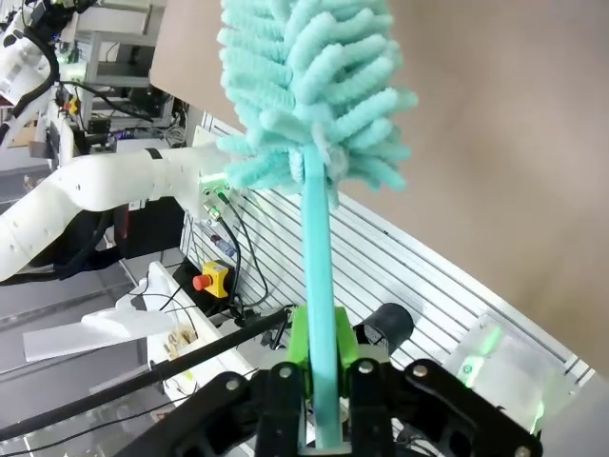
What depth would a depth sensor at the camera report for pixel (x=348, y=11)? I need it in cm.
13.3cm
What depth would a depth sensor at the camera report for pixel (x=118, y=175)? I need it in cm.
57.5cm
How far into the scene is pixel (x=433, y=33), counting from the camera? I need it in cm.
33.5cm
please estimate depth for pixel (x=115, y=115)
I need it in cm.
185.3cm
